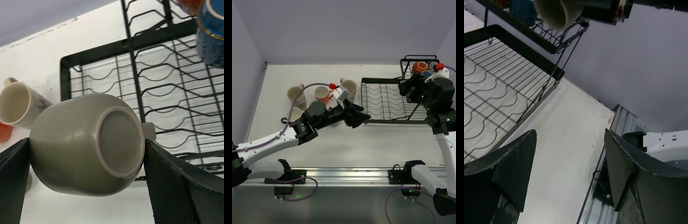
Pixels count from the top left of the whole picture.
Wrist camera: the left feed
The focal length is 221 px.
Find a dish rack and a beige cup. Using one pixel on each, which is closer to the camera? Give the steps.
Dish rack: at (66, 61), depth ≈ 52.4 cm
Beige cup: at (72, 139), depth ≈ 10.9 cm
Depths: 10.9 < 52.4
Answer: beige cup
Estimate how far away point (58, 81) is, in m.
0.589
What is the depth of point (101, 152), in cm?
10.7
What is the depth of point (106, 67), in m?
0.518
